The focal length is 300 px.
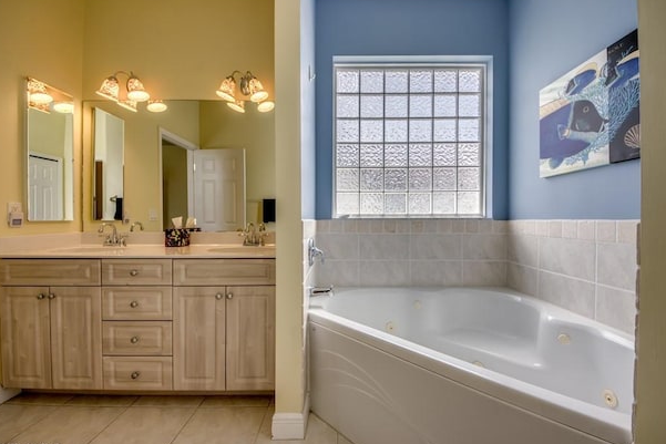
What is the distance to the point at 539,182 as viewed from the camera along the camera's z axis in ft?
6.25

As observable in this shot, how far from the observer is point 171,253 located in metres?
1.91

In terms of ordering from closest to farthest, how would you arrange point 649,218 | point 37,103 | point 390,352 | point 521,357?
point 649,218 < point 390,352 < point 521,357 < point 37,103

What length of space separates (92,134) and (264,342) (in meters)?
2.05

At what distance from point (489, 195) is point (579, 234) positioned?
804 mm

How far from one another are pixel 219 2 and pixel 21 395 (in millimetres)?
2896

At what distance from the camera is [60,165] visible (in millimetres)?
2182

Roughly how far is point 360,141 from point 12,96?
223cm

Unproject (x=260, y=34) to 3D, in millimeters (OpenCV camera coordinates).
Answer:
(-536, -1397, 2307)

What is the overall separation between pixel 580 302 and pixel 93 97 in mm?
3465

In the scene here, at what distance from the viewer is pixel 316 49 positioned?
232cm

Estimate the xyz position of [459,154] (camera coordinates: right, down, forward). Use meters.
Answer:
(1.00, -0.53, 2.39)

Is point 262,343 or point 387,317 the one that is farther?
point 387,317

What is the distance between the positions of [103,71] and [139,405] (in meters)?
2.34

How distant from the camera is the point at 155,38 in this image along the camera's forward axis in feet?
7.64

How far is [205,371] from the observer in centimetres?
173

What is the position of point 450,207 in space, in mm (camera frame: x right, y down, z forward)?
(932, -112, 2393)

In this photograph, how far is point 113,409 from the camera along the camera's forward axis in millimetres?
1722

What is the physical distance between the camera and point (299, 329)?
1.50m

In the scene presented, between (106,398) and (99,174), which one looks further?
(99,174)

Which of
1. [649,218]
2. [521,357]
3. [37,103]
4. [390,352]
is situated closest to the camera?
[649,218]

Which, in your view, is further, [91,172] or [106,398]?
[91,172]

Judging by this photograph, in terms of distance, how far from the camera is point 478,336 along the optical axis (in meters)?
1.96
